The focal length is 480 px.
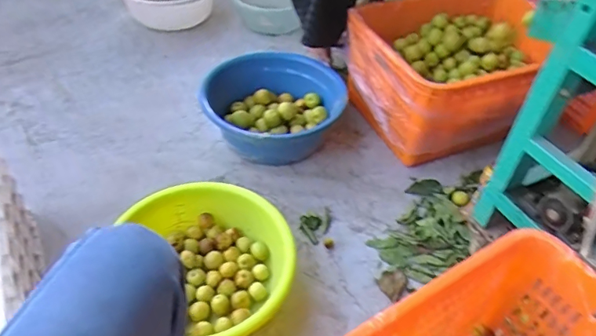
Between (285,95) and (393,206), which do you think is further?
(285,95)

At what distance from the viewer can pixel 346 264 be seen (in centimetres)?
97.2

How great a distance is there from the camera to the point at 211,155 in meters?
1.161

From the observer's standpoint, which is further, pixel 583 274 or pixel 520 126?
pixel 520 126

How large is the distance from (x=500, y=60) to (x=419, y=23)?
0.798 ft

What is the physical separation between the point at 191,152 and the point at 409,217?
541mm

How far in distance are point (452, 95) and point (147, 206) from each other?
26.55 inches

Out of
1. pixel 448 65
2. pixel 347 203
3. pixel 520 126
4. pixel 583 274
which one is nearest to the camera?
pixel 583 274

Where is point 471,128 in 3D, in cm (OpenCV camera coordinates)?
(41.4, -9.4, 113.8)

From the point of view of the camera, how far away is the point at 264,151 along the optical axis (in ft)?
3.580

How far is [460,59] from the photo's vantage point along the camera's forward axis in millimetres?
1237

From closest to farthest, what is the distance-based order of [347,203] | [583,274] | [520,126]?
[583,274] < [520,126] < [347,203]

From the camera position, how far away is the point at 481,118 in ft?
3.698

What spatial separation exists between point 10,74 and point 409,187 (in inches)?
45.90

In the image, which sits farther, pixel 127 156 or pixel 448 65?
pixel 448 65

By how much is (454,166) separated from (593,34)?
23.13 inches

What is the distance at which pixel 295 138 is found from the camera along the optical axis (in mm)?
1091

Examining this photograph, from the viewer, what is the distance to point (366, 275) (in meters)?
0.958

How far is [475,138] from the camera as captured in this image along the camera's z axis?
116.8 cm

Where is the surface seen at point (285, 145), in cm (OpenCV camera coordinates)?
(-3.0, -5.1, 109.5)

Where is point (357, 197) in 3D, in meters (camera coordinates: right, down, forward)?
(0.135, 0.067, 1.093)

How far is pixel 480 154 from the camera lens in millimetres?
1196

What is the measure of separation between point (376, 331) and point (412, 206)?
54.0 centimetres
